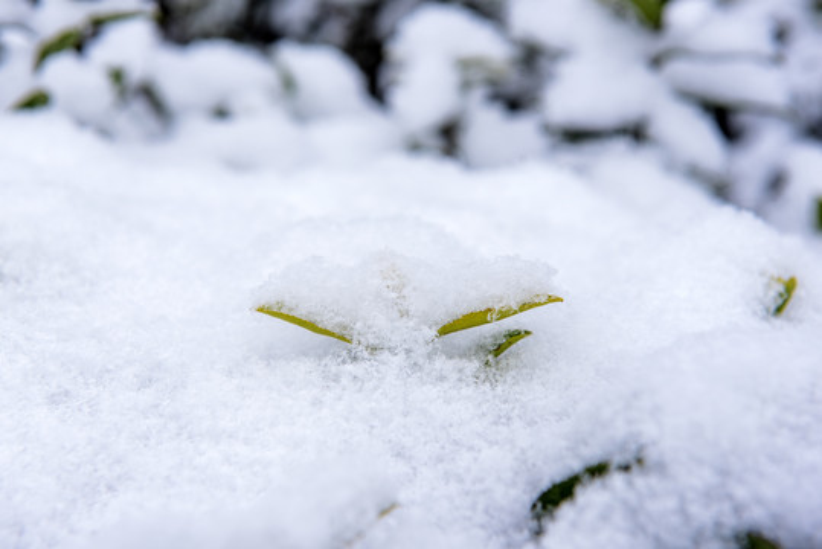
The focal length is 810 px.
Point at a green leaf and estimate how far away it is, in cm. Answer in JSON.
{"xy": [494, 314], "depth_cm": 21.1}
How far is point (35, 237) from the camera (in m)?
0.255
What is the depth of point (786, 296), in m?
0.232
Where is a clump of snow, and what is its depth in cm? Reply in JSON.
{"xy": [400, 287], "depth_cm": 22.0}
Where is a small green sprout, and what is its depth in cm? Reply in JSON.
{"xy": [443, 331], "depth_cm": 21.4}
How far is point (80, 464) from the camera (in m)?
0.188
